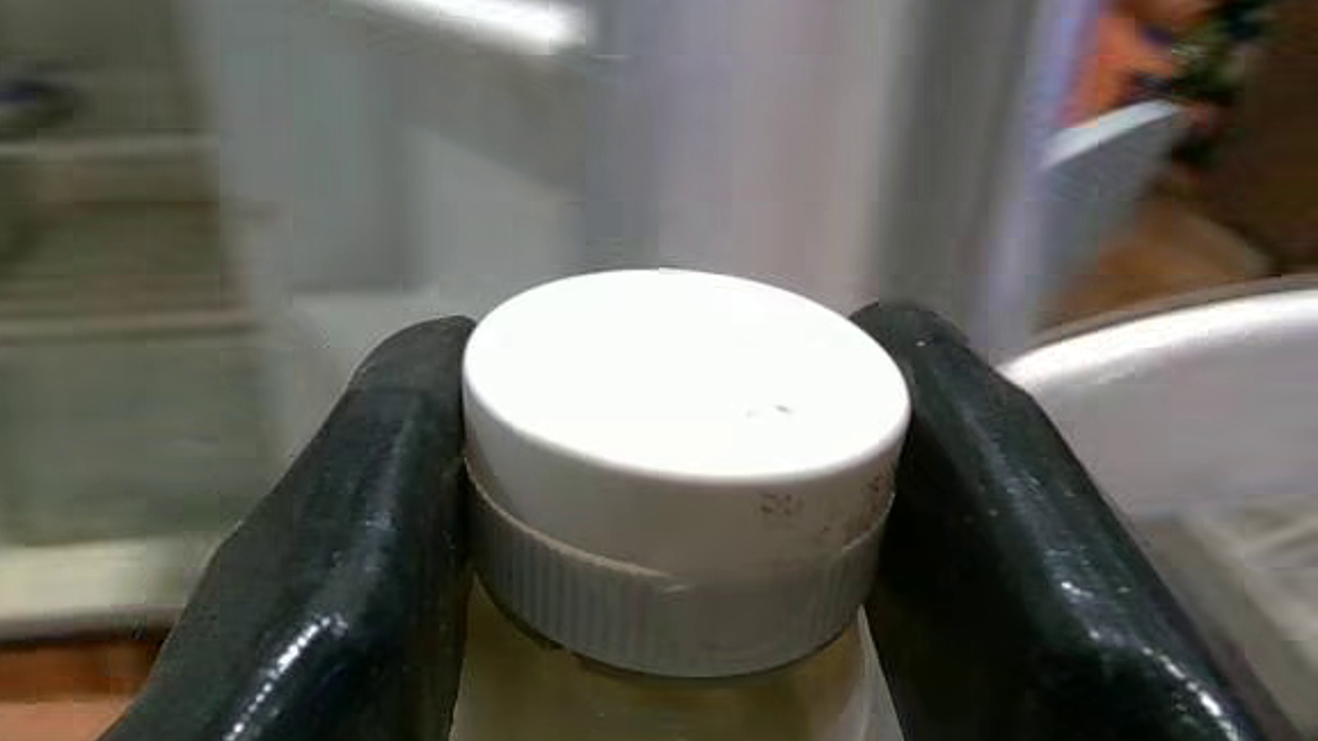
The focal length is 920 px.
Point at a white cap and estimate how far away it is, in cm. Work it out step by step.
Location: (685, 435)
Opposite edges: (470, 473), (891, 473)
Apparent size = 891 − 470 = 421 px
True size ≈ 3.2 cm
Distance from the camera = focal length × true size ÷ apparent size = 920 × 3.2 ÷ 421 = 7.0 cm
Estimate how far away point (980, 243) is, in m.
0.282
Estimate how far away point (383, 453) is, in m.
0.068
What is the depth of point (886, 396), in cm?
7.3
